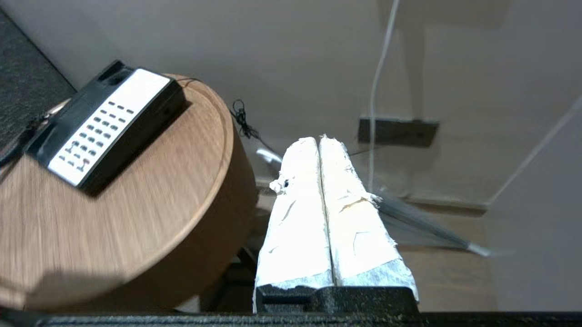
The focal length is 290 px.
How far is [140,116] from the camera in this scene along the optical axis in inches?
16.69

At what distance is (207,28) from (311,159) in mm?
531

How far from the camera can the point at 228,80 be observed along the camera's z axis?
0.644 metres

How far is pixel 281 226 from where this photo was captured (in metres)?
0.081

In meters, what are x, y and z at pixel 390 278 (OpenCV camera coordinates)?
(0.023, 0.027, 0.069)

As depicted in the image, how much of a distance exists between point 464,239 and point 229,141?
752 millimetres

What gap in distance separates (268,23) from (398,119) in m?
0.337

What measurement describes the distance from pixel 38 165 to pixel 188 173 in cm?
22.3

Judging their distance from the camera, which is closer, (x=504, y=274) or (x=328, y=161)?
(x=328, y=161)

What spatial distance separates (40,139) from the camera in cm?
44.8

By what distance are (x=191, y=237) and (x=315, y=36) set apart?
0.386 metres

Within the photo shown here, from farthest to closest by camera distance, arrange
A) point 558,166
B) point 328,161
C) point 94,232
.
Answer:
point 558,166
point 94,232
point 328,161

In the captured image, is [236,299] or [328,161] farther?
[236,299]

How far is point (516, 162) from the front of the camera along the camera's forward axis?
0.687 meters

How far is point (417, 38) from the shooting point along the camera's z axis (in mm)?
480

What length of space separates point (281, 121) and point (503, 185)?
23.80 inches

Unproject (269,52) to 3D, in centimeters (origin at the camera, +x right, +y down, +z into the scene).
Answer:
(-4.2, -21.4, 56.2)

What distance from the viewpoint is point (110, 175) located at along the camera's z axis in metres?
0.419

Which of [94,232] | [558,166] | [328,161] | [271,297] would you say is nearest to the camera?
[271,297]

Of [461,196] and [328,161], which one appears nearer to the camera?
[328,161]

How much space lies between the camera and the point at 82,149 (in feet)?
1.345

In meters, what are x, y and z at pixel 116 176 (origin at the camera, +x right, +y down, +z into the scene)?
(-0.255, 0.017, 0.429)

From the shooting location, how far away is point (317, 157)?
109mm
